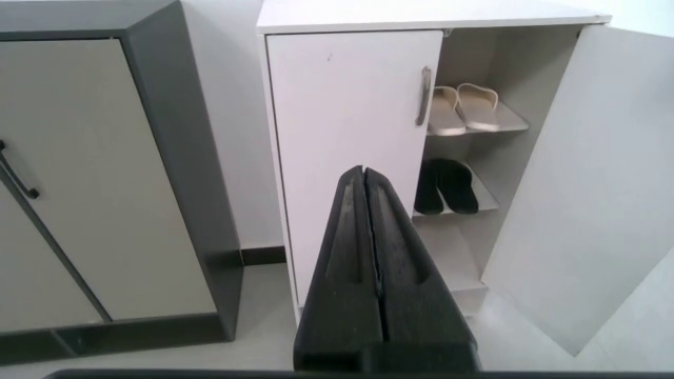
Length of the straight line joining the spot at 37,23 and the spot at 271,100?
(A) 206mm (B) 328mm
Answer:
(B)
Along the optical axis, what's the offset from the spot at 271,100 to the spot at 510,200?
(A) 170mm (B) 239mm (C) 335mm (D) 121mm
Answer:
(B)
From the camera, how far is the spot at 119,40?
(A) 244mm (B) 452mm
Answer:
(B)
